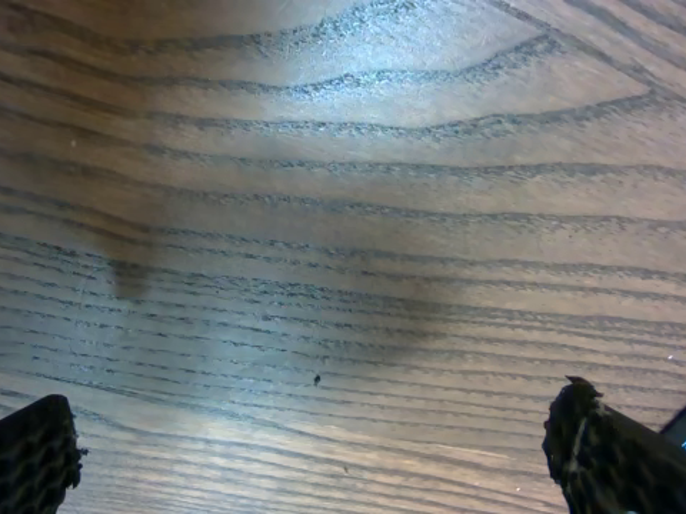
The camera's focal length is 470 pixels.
If I'm looking through this camera, how far away is the spot at (117, 441) (cm)? Answer in JSON.
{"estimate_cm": 13.0}
What is the depth value of the spot at (152, 50) (cm)? Answer in JSON.
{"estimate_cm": 8.9}
Looking at this photo, what's the depth of the spot at (459, 326) (cm)? Answer in JSON.
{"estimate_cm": 13.8}
What's farther from the viewpoint: the spot at (200, 300) or the spot at (623, 299)? Answer in JSON.
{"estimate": "spot at (623, 299)"}
